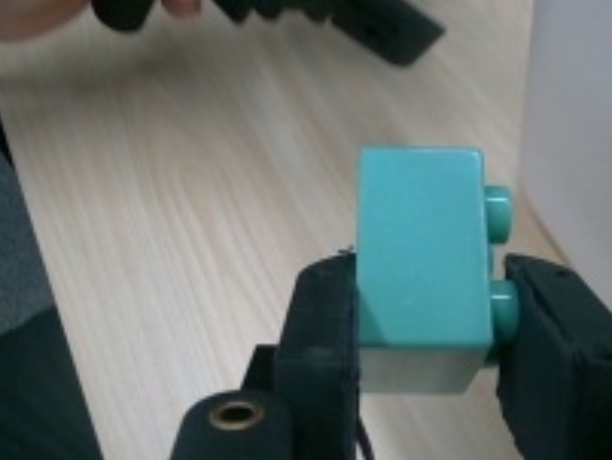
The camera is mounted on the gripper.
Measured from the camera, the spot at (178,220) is 290 mm away.
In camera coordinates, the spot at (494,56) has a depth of 303 mm.
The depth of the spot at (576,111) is 178 mm.
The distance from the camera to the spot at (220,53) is 336 mm.
